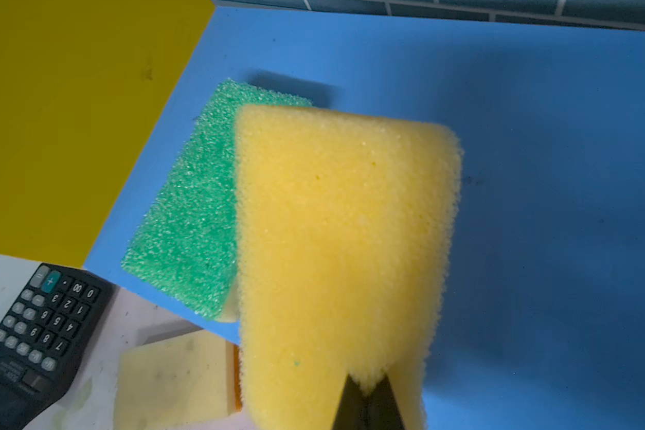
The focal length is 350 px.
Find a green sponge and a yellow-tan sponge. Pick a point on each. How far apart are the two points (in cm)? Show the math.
Green sponge: pixel (181, 256), depth ~ 18.2 cm
Yellow-tan sponge: pixel (349, 185), depth ~ 8.9 cm
Offset across the image ~ 9.8 cm
Depth offset = 18.2 - 8.9 = 9.3 cm
Distance = sqrt(offset across the image**2 + depth offset**2) = sqrt(9.8**2 + 9.3**2) = 13.5 cm
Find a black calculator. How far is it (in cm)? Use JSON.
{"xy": [20, 374], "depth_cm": 34.9}
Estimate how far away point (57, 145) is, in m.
0.196
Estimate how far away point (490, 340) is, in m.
0.146
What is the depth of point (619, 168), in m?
0.156
